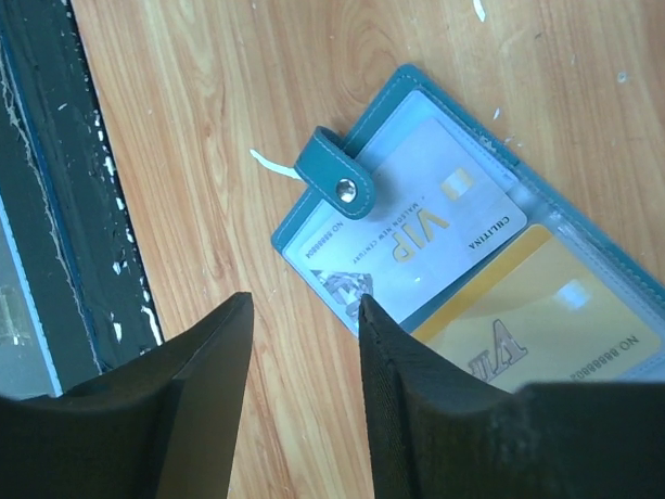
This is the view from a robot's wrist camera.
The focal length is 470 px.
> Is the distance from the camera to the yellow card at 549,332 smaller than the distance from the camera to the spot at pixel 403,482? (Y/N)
N
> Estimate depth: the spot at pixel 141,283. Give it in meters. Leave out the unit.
0.283
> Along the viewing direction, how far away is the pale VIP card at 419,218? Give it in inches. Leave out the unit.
7.3
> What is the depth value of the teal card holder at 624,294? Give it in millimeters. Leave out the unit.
153
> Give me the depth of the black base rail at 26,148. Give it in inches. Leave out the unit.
11.8
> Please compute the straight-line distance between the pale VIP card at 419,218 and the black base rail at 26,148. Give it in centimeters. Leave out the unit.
26.7
